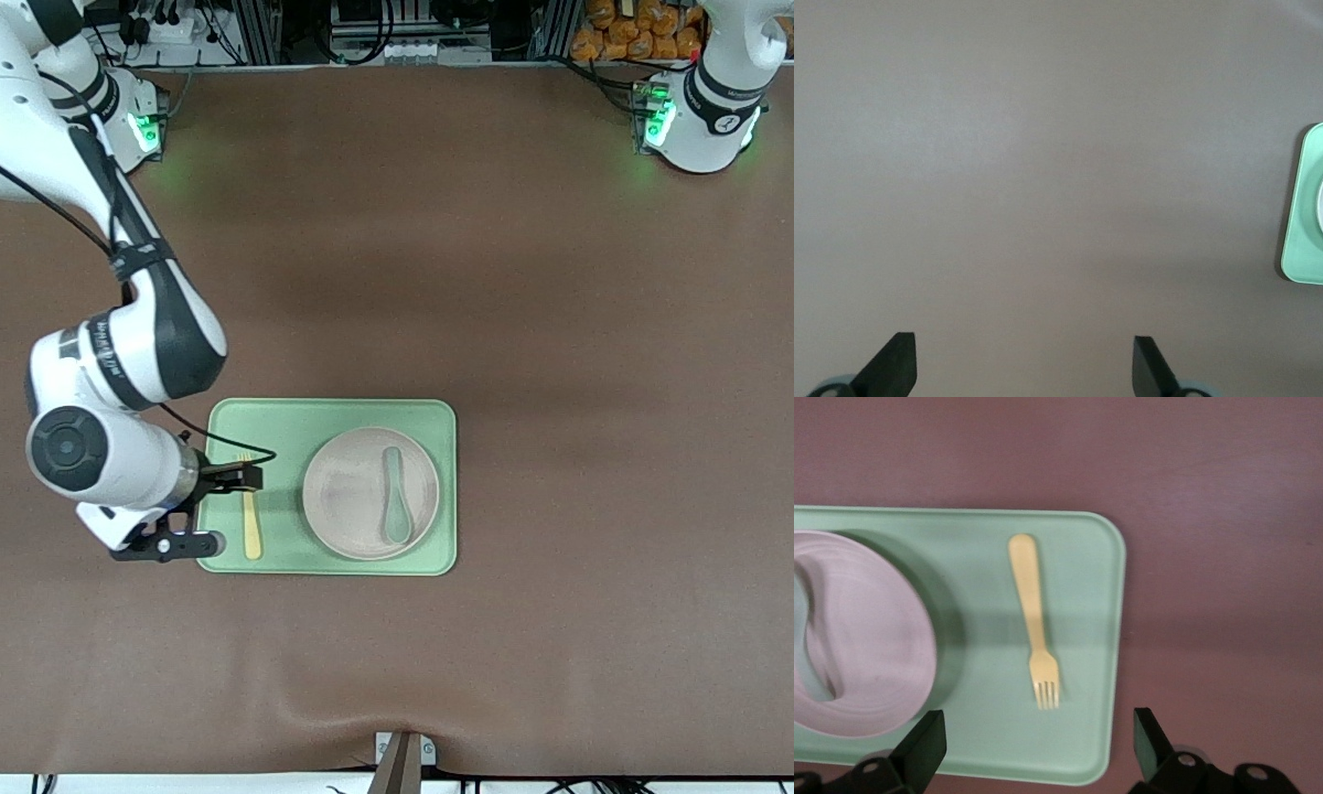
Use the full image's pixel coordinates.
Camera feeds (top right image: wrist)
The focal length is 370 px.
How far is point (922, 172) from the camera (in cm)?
61.4
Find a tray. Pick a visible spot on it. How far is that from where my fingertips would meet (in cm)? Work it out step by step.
Where the fingertips would meet: at (1024, 357), depth ≈ 16.4 cm
Tray: at (1307, 222), depth ≈ 60.7 cm
Forward = object depth - fingertip depth = 60.7 - 16.4 = 44.3 cm
Right of the fingertips ≈ 44.0 cm
Down from the fingertips ≈ -5.4 cm
Total distance = √(forward² + right² + down²) = √(44.3² + 44.0² + (-5.4)²) = 62.7 cm
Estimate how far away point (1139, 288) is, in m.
0.631
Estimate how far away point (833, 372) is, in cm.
66.1
